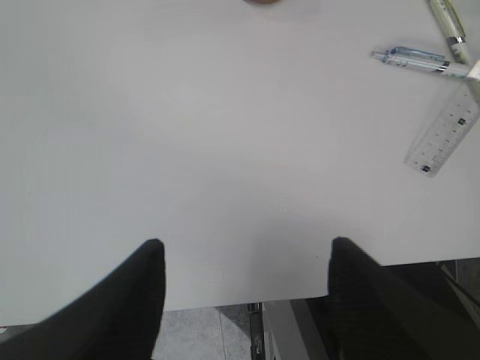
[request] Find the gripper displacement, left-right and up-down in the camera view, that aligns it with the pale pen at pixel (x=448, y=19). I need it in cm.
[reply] 17.8 cm to the right, 7.7 cm up
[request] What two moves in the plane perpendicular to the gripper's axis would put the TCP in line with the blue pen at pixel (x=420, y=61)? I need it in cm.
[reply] 15.3 cm to the right, 4.3 cm up
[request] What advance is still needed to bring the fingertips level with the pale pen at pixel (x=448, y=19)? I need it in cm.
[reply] about 25.0 cm
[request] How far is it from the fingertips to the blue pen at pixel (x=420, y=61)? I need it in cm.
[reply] about 28.5 cm
